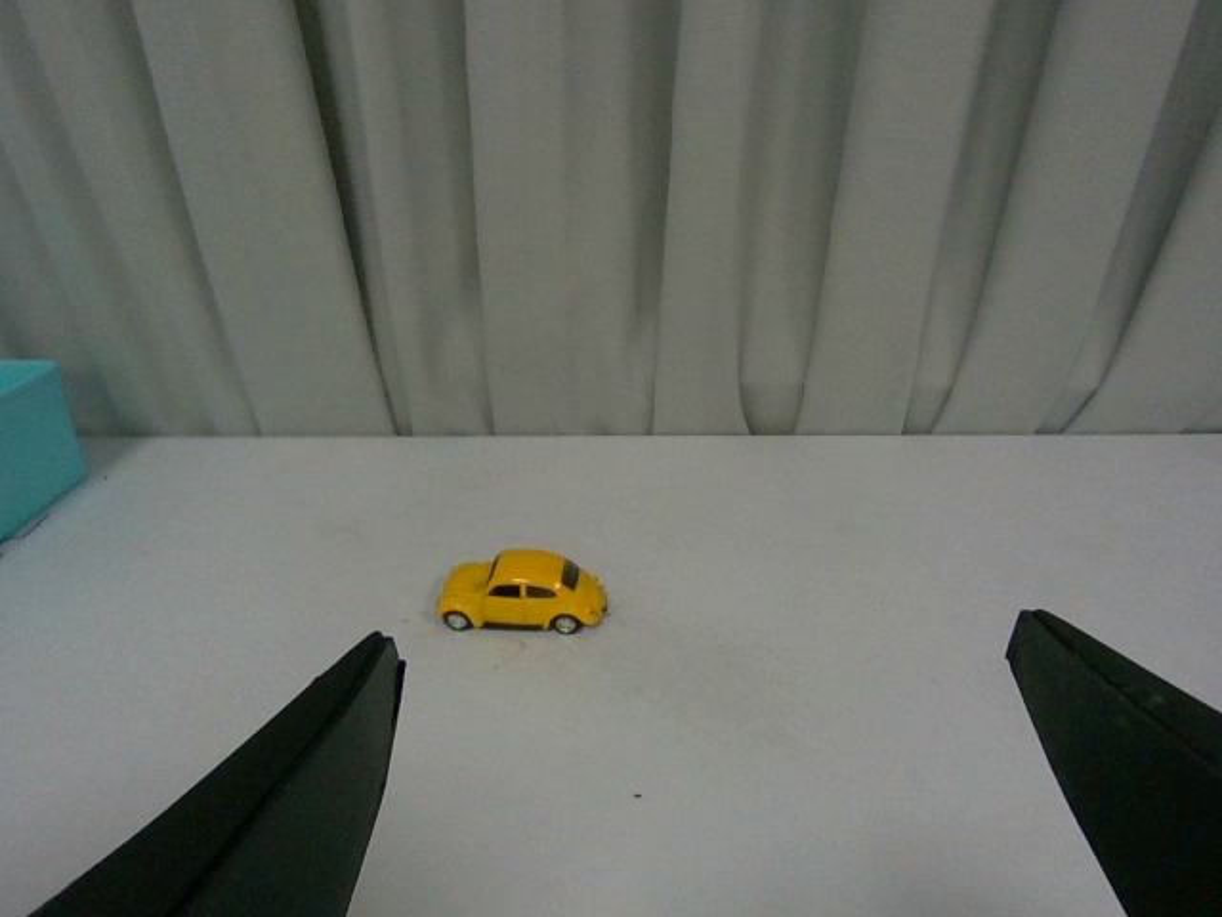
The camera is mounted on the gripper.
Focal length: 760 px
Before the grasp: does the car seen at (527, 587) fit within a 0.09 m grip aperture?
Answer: yes
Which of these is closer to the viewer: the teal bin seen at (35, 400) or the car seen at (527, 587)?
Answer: Looks like the car.
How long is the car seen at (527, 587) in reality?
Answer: Estimated 3.8 in.
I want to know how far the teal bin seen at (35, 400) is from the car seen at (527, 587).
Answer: ~16.7 in
